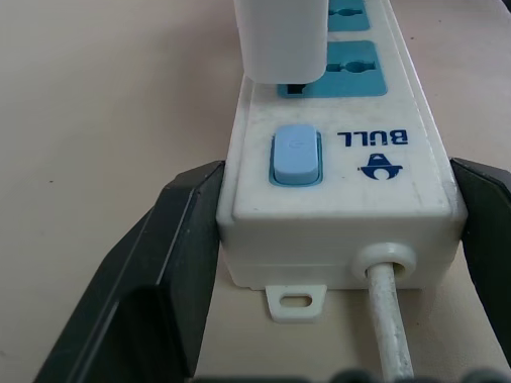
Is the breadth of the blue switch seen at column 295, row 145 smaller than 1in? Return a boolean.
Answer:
true
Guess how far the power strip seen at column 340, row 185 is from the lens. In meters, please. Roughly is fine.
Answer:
0.09m
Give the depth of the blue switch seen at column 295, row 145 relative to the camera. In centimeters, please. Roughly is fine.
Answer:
10cm
